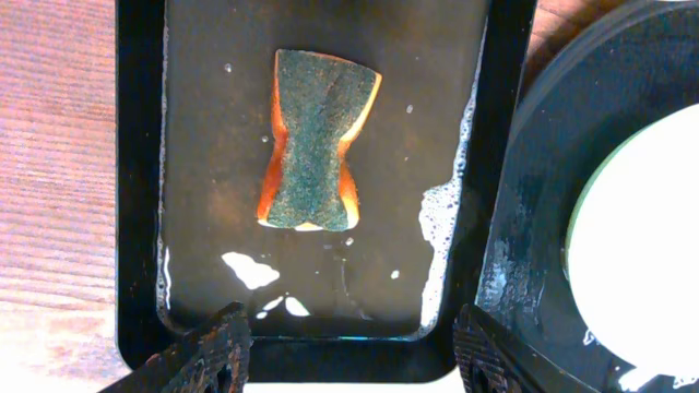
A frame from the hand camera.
Query: For reaching the wet rectangular black tray at [289, 360], does the sponge go up or down in the picture?
Result: down
Query: gripper needs to line up with the wet rectangular black tray at [289, 360] — move left or right?
Result: left
Query: Should the robot move its gripper left or right to get away from the sponge?
Result: right
